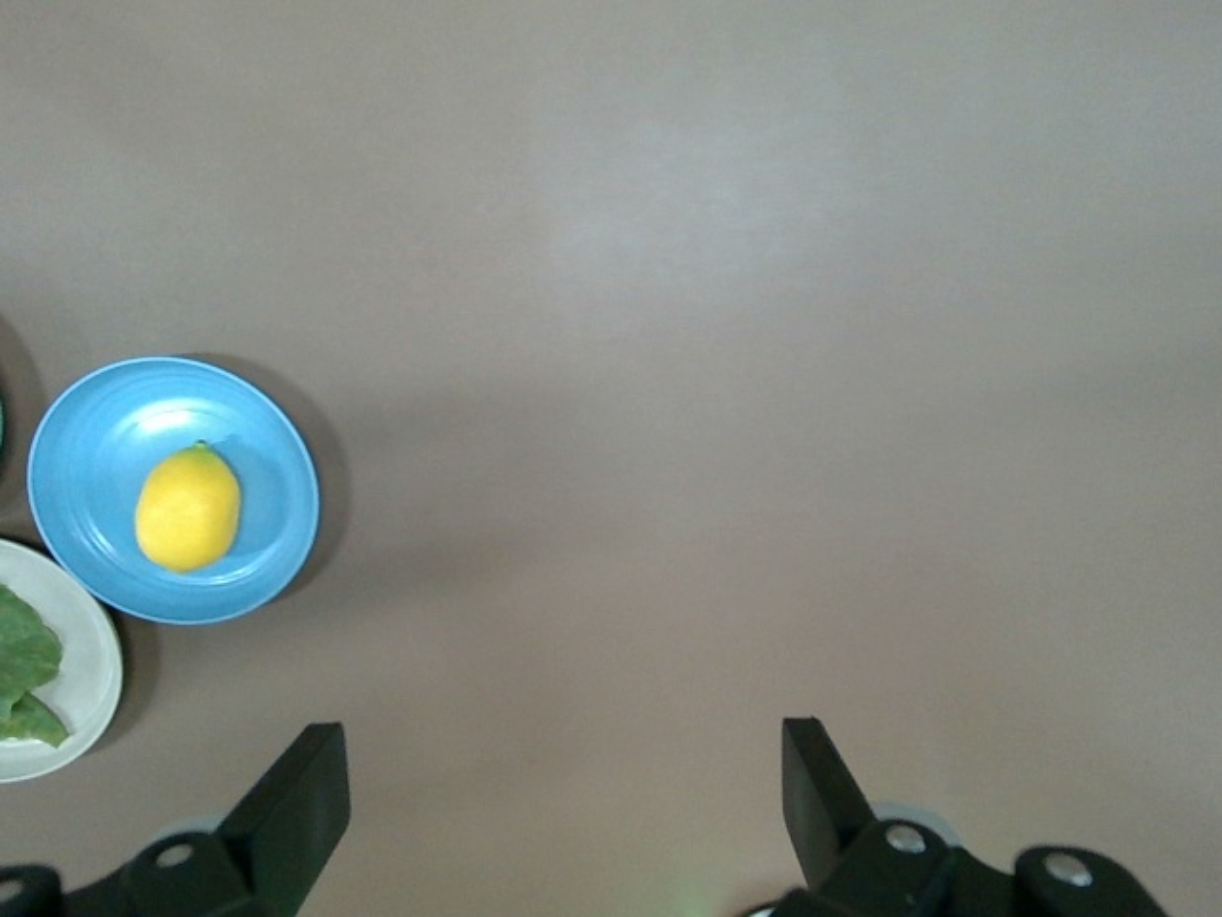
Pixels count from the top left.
If the camera had to dodge the lemon, which way should it dodge, right or left?
Answer: Right
Taking x to grow rightward, would the offset dx = x_object - x_centre for the lemon be negative or positive?
Answer: Negative
To crop the lemon out of the photo while keeping the lettuce, which edge should you trim from: top or bottom?
Answer: Top
If this photo were cropped to just its right half, would most of the lettuce survive the crop?
Answer: No
